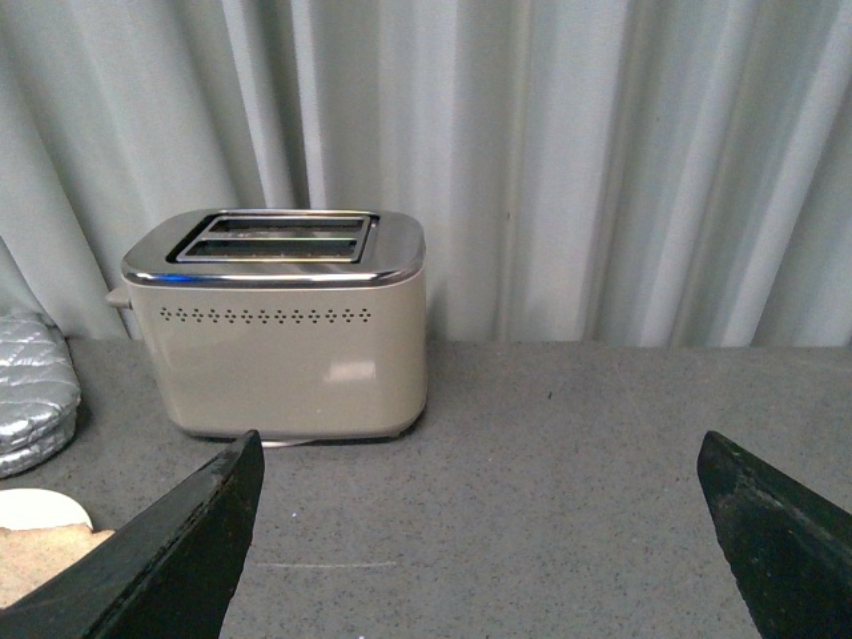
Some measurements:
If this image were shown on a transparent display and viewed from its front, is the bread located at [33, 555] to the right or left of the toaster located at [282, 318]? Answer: Left
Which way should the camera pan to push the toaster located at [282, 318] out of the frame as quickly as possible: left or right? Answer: Right
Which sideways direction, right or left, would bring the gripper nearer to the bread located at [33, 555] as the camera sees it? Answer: Left
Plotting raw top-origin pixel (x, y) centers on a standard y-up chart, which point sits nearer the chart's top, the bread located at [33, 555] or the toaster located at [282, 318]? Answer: The bread
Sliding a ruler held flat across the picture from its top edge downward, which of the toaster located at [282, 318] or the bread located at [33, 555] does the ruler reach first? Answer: The toaster
